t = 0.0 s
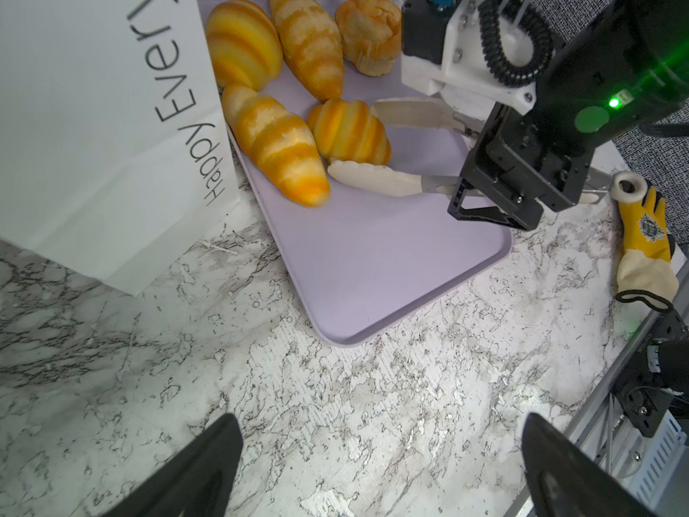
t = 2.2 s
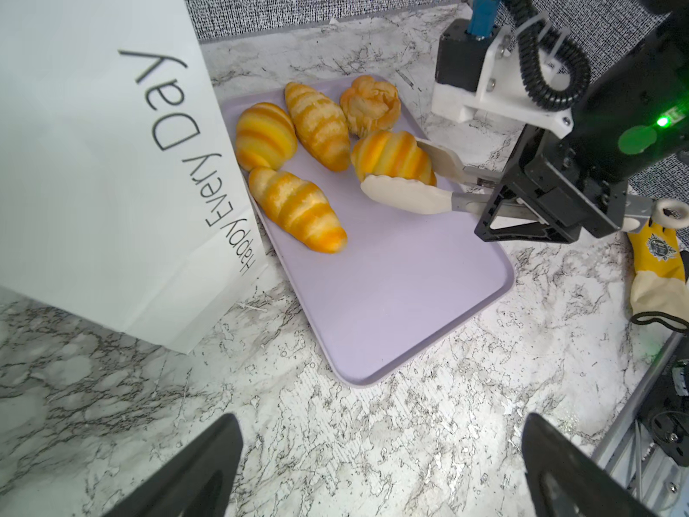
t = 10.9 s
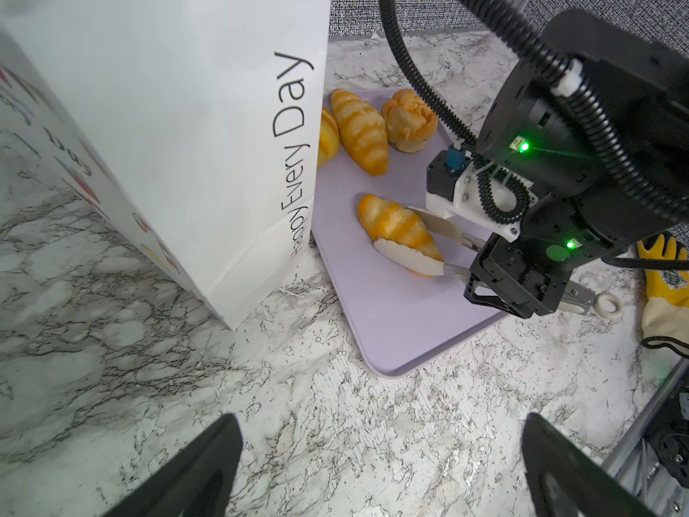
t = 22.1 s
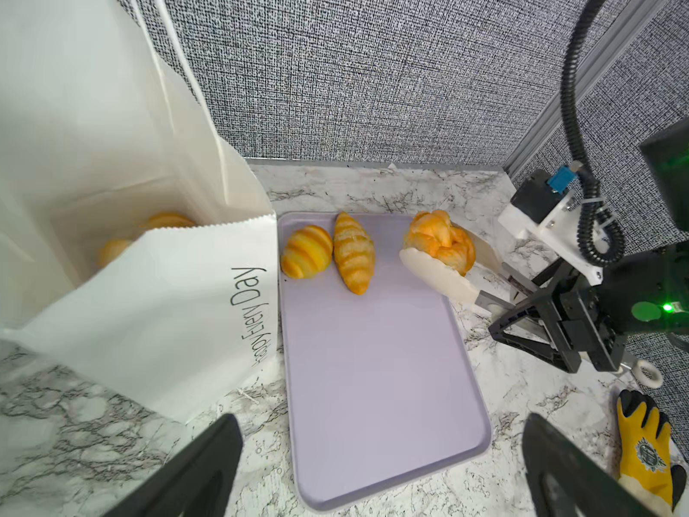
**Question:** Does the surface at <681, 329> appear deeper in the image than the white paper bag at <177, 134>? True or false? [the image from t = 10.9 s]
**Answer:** true

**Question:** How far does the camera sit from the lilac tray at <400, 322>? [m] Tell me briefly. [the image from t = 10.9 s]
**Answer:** Roughly 0.332 m from the viewpoint.

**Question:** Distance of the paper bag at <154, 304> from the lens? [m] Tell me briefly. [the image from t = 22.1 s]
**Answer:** Approximately 0.162 m.

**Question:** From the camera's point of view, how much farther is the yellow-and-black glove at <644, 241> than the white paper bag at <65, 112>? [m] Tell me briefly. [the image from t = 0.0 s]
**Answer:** Close to 0.260 m.

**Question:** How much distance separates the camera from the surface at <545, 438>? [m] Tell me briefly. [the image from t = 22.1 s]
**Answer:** The depth is 0.073 m.

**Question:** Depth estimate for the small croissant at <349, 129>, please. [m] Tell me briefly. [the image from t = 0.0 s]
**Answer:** Estimated at 0.283 m.

